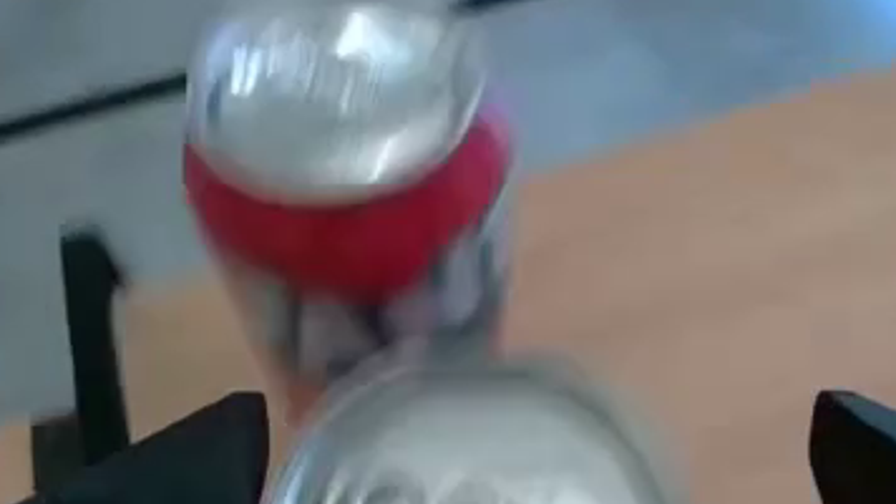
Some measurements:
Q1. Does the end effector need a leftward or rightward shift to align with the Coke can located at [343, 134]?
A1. left

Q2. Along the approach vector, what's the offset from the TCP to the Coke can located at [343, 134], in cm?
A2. 4.5 centimetres

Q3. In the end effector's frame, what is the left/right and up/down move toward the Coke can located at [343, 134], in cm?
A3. 3.0 centimetres to the left; 3.1 centimetres up

